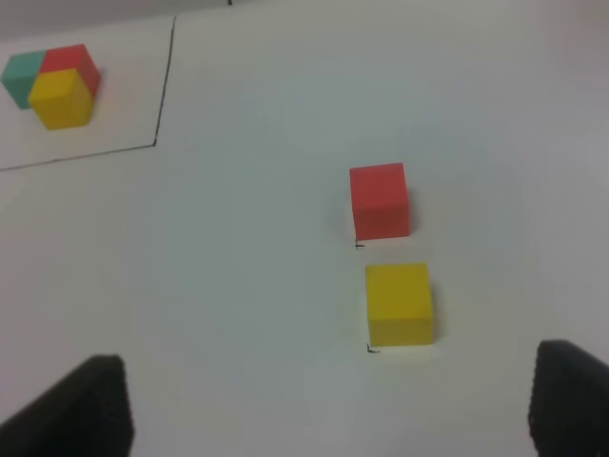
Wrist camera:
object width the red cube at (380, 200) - 4 cm.
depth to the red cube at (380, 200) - 41 cm.
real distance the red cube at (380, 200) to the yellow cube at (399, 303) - 8 cm.
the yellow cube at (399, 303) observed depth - 36 cm.
